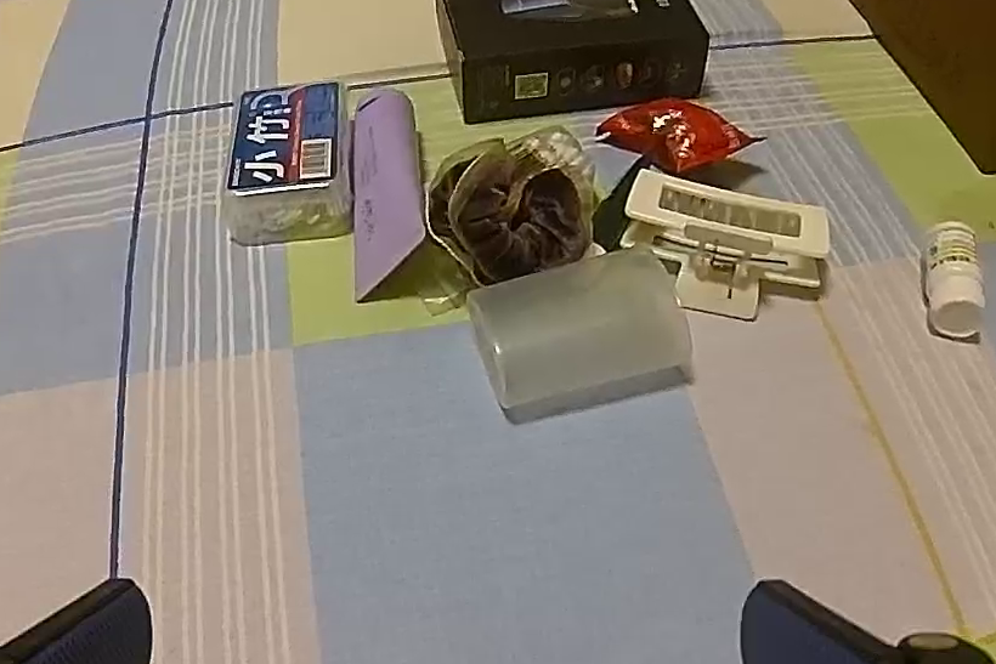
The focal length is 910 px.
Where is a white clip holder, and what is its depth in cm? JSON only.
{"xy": [726, 242], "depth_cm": 34.9}
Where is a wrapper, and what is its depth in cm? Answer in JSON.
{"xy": [509, 203], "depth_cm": 34.3}
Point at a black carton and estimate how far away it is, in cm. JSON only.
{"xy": [573, 38], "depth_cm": 41.7}
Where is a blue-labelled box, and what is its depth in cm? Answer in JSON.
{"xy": [287, 158], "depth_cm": 39.0}
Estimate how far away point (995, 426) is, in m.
0.32
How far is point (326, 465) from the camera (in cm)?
32.9
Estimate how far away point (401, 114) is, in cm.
41.0
